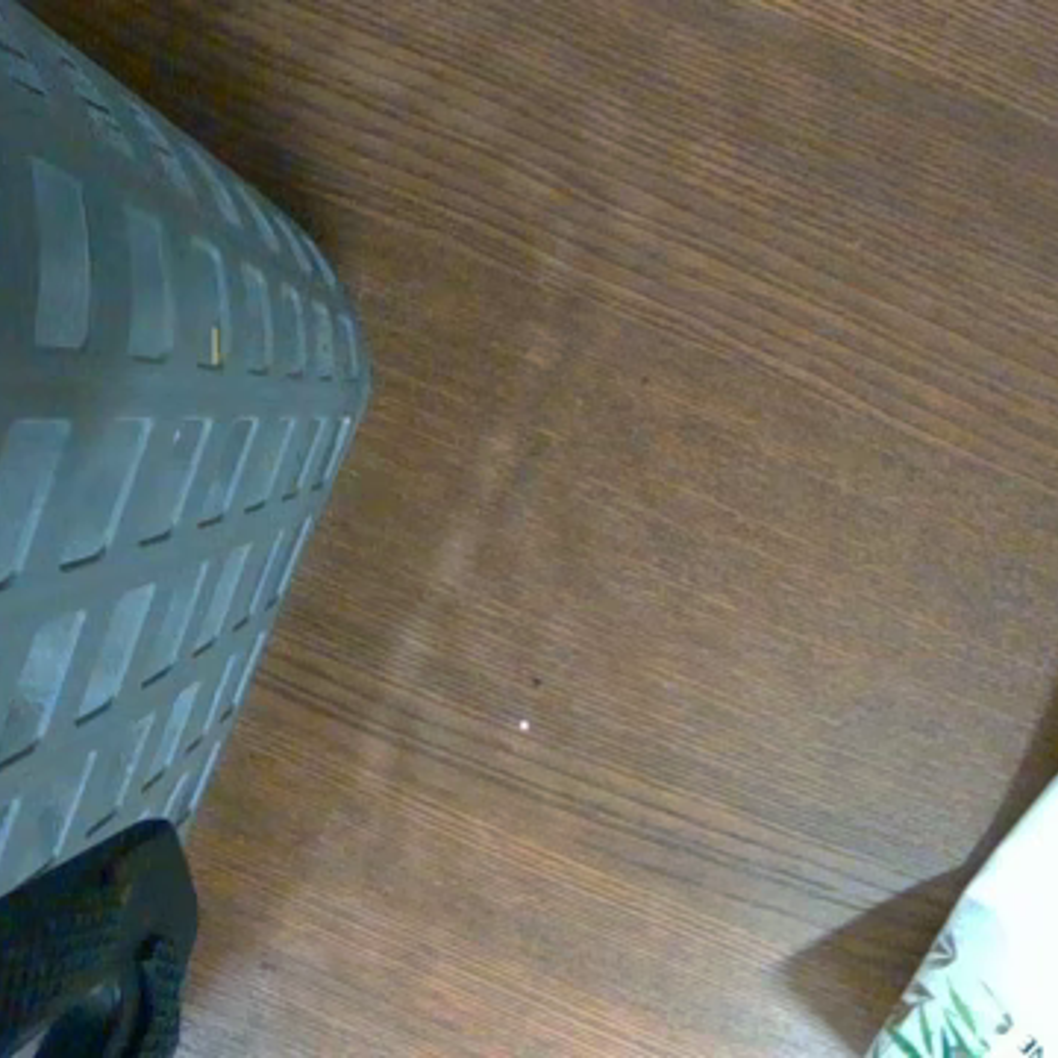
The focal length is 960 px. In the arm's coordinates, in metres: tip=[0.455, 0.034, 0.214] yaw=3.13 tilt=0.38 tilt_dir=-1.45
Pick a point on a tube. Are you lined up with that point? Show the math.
Tube: at (1030, 988)
Where the gripper would land: (704, 581)
Error right in the picture: about 0.101 m
Error up in the picture: about -0.121 m
Picture right, in the arm's axes = (cos(yaw), sin(yaw)) = (cos(3.13), sin(3.13)) = (-1.000, 0.012)
Picture up, in the arm's axes = (-sin(yaw), cos(yaw)) = (-0.012, -1.000)
Move = error right * picture right + error up * picture up = 0.101 * (-1.000, 0.012) + (-0.121) * (-0.012, -1.000) = (-0.100, 0.122) m
New position = tip + move = (0.455, 0.034) + (-0.100, 0.122) = (0.355, 0.156) m
Distance to move = sqrt((-0.100)^2 + 0.122^2) = 0.158 m
Lined up (within 0.02 m)? 0.158 >= 0.02, so no
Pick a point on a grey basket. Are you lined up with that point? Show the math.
Grey basket: at (51, 377)
Where the gripper would land: (704, 581)
Error right in the picture: about -0.084 m
Error up in the picture: about 0.051 m
Picture right, in the arm's axes = (cos(yaw), sin(yaw)) = (cos(3.13), sin(3.13)) = (-1.000, 0.012)
Picture up, in the arm's axes = (-sin(yaw), cos(yaw)) = (-0.012, -1.000)
Move = error right * picture right + error up * picture up = -0.084 * (-1.000, 0.012) + 0.051 * (-0.012, -1.000) = (0.083, -0.052) m
New position = tip + move = (0.455, 0.034) + (0.083, -0.052) = (0.538, -0.018) m
Distance to move = sqrt(0.083^2 + (-0.052)^2) = 0.098 m
Lined up (within 0.02 m)? 0.098 >= 0.02, so no
